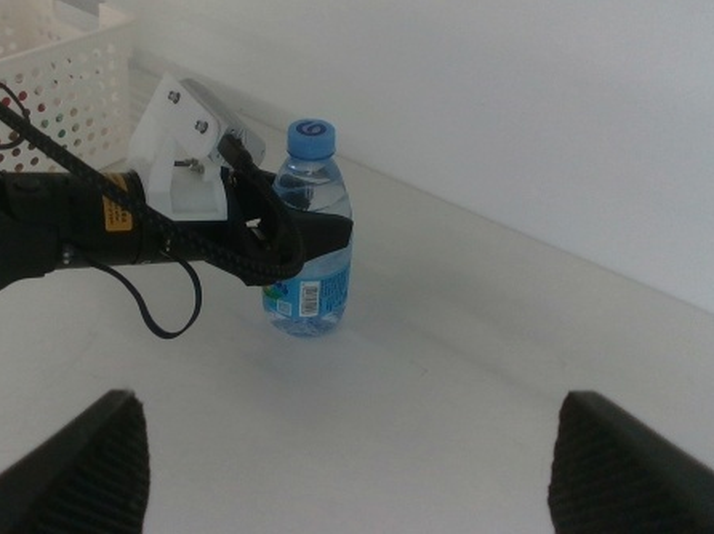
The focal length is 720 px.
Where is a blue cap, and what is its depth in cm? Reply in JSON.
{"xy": [311, 131], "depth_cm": 47.2}
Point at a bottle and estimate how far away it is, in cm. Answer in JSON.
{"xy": [304, 299], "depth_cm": 50.0}
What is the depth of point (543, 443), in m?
0.472
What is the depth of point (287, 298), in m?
0.501
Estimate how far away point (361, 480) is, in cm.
44.3
